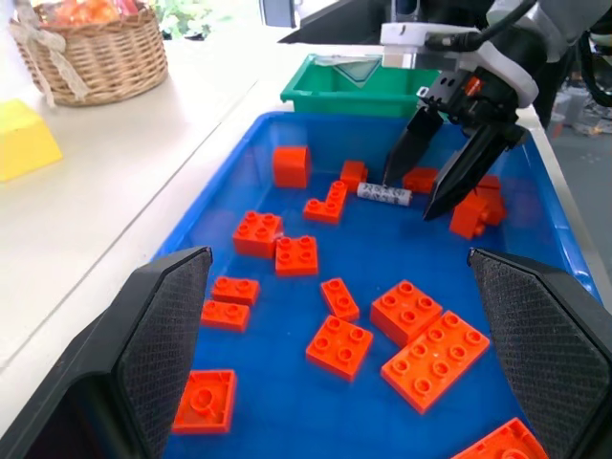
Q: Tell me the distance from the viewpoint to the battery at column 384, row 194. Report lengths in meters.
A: 0.315 metres
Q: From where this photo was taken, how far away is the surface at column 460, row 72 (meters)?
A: 0.252 metres
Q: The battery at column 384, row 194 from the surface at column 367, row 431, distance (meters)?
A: 0.186 metres
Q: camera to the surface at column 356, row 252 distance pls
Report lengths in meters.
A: 0.284 metres
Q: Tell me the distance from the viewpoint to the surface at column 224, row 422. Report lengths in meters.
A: 0.184 metres
